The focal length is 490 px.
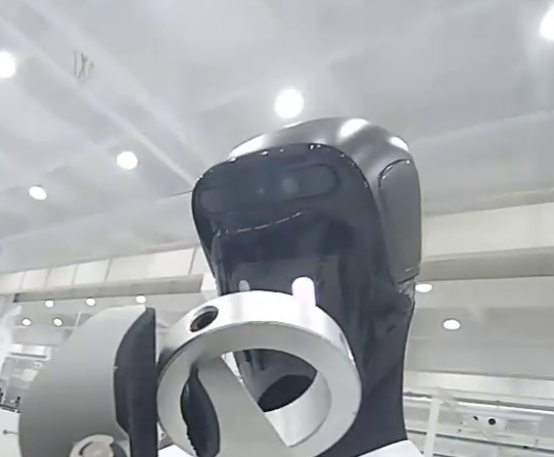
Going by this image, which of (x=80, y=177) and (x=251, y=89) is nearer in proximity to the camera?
(x=251, y=89)

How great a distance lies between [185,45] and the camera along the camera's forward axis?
4.68 meters

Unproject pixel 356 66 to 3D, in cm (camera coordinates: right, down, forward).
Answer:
(62.3, -130.3, 469.8)

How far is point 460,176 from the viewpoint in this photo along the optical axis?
18.209 ft

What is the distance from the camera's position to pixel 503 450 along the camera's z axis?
708.7cm

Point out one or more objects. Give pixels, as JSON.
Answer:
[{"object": "shiny silver metal ring", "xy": [279, 316]}]

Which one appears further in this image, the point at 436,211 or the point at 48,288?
the point at 48,288

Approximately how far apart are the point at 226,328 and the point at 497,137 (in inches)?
214.18

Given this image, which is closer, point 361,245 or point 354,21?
point 361,245

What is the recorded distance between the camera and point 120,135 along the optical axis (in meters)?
5.60

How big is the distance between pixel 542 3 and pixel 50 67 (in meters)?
4.08

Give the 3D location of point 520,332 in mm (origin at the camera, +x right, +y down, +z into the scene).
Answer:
(3208, 1390, 7030)

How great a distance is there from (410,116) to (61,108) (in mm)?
3465

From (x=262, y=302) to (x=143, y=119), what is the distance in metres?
5.57

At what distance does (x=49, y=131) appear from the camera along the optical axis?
5.59 meters

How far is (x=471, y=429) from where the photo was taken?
7.27 m

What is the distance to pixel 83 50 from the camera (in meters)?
4.76

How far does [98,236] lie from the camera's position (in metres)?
7.14
